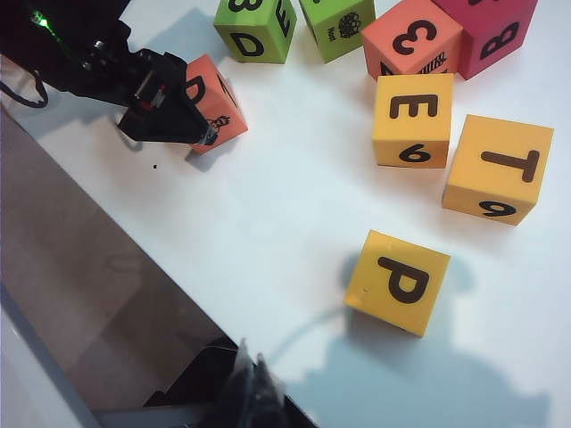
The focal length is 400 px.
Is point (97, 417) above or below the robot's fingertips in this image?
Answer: below
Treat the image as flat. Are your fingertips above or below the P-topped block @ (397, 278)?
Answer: below
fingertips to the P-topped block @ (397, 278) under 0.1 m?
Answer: nope
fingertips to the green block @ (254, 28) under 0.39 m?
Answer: yep
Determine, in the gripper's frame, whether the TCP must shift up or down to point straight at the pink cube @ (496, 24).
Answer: up
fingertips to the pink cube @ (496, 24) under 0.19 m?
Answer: nope
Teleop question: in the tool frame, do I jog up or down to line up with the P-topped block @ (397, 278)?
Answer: down
